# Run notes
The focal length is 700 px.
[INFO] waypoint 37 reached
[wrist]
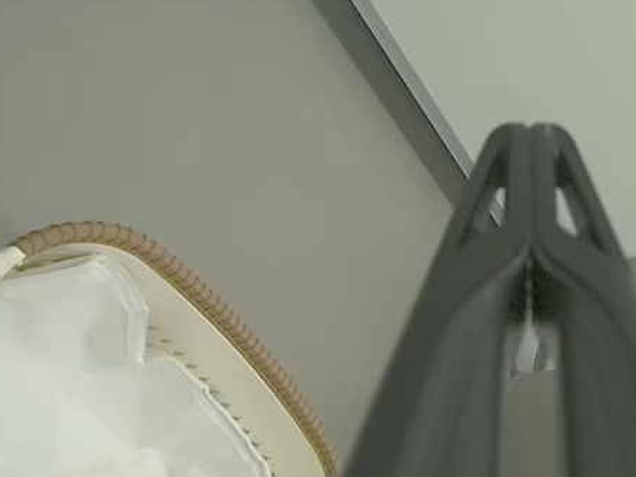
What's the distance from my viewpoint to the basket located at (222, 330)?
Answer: Around 46.0 cm.
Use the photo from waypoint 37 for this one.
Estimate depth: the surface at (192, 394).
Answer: Around 50.1 cm.
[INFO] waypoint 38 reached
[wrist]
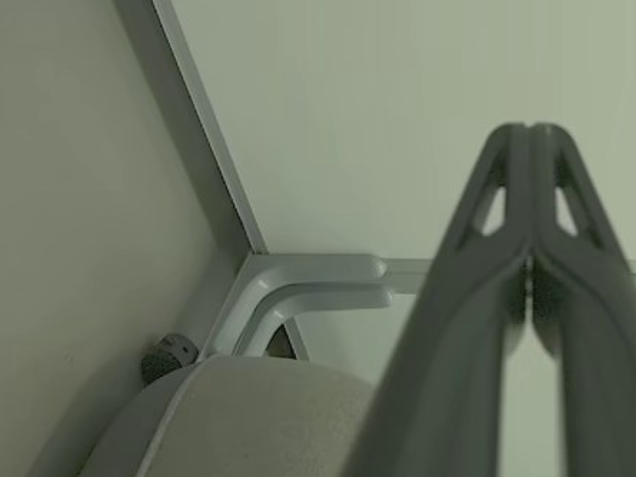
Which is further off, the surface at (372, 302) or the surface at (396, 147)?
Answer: The surface at (372, 302).
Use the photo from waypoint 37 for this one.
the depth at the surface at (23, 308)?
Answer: Around 43.1 cm.
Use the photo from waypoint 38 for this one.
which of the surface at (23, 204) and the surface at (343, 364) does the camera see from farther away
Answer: The surface at (343, 364).
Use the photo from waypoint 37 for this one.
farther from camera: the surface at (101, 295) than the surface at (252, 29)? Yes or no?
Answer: No.
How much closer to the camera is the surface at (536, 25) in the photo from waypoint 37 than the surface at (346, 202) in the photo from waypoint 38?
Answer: 22.2 cm.
